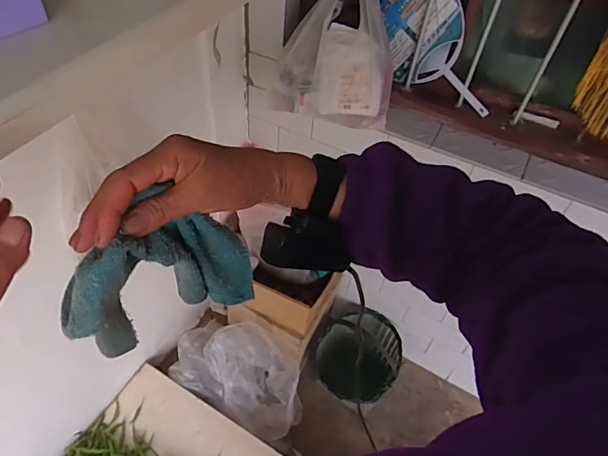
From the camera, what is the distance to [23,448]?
1.099 m

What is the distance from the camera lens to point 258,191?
332 millimetres

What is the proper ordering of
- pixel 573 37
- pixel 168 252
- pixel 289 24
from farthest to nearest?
pixel 289 24 > pixel 573 37 > pixel 168 252

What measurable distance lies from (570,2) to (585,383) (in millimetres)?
867

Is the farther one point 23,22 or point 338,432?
point 338,432

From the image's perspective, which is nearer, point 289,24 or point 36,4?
point 36,4

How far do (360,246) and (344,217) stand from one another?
2.7cm

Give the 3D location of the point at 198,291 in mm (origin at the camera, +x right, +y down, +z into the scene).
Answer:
(-86, 50, 360)

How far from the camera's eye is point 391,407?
163.0 centimetres

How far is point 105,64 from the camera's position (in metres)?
0.394

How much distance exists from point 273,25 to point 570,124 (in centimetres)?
68.4

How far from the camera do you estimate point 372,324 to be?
5.171 ft

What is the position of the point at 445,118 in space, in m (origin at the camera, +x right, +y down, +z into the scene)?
(0.338, -0.266, 1.097)

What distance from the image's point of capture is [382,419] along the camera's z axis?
60.99 inches

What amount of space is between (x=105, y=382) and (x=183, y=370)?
0.216m

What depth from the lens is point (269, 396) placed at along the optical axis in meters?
1.455

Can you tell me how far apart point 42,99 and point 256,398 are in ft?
4.011

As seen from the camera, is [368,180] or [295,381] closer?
[368,180]

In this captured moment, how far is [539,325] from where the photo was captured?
0.996 ft

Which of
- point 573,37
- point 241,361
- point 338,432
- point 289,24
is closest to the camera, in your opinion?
point 573,37

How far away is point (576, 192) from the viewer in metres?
0.973

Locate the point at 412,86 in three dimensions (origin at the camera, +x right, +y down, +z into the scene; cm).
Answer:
(26.2, -34.8, 110.0)

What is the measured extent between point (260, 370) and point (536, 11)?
3.853 ft
